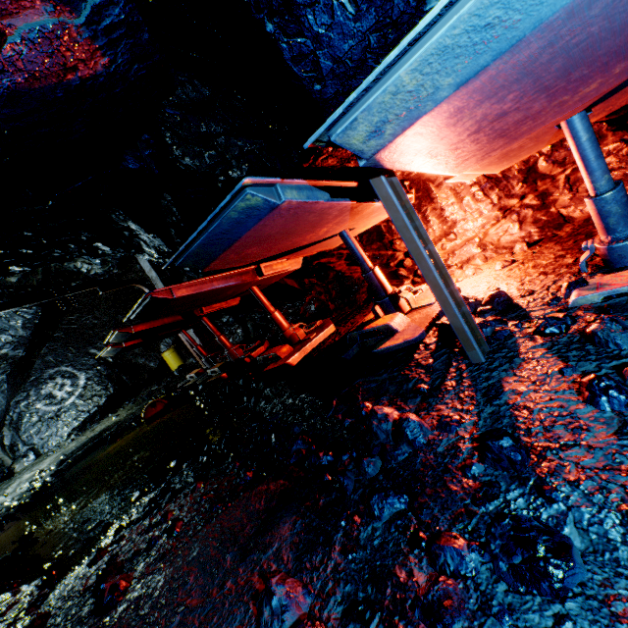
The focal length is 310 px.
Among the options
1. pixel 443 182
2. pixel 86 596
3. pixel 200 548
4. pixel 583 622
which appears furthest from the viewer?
pixel 443 182

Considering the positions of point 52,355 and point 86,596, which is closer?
point 86,596

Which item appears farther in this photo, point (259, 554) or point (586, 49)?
point (259, 554)

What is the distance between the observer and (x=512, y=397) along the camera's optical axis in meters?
2.19

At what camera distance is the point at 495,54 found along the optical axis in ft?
4.38

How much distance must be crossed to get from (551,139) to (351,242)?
2.38 m

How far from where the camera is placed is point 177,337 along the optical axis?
15922 millimetres

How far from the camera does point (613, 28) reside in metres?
1.45

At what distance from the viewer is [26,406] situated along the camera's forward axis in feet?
40.3

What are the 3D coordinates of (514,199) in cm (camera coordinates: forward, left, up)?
(501, -320, 182)

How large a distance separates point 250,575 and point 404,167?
2.98 metres

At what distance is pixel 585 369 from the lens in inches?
81.2

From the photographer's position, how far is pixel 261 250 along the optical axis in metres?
3.82

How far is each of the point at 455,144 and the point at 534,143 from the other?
1.35m

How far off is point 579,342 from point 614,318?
0.86 feet

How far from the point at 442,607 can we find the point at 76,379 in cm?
1592

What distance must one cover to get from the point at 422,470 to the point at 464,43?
229 cm

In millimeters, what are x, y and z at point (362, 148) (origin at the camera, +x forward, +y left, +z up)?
(1803, -279, 949)

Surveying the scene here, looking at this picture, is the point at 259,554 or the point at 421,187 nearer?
the point at 259,554

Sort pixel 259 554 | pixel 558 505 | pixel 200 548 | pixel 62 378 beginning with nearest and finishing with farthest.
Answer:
pixel 558 505
pixel 259 554
pixel 200 548
pixel 62 378

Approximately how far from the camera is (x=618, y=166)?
166 inches

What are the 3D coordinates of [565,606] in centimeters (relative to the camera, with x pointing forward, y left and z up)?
(120, -96, -112)

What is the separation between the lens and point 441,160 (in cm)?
237
